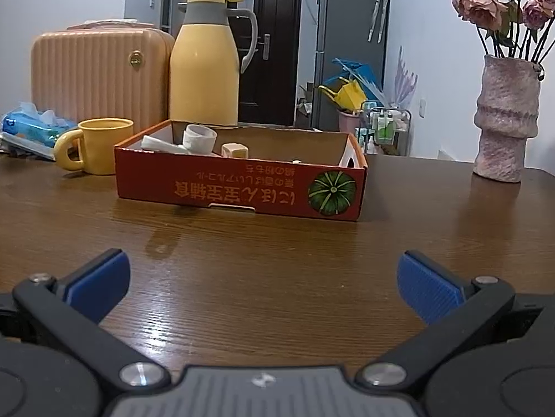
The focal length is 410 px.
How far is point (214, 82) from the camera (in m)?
0.768
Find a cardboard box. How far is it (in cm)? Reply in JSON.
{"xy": [320, 187], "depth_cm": 50.4}
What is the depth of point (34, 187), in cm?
55.1
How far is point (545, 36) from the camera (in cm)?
62.5
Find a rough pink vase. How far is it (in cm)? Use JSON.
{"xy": [505, 117], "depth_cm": 68.3}
